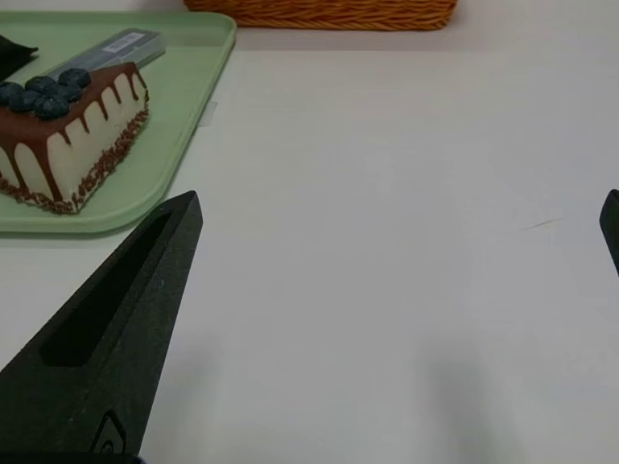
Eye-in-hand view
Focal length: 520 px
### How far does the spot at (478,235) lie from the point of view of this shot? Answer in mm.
I'd estimate 254 millimeters.

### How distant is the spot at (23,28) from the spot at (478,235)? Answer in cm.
It comes to 42.3 centimeters.

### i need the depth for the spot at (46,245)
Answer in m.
Looks like 0.266 meters.

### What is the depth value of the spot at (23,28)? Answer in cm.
Roughly 46.1 centimeters.

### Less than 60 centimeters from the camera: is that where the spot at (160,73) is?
yes

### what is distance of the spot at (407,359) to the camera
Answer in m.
The depth is 0.206 meters.

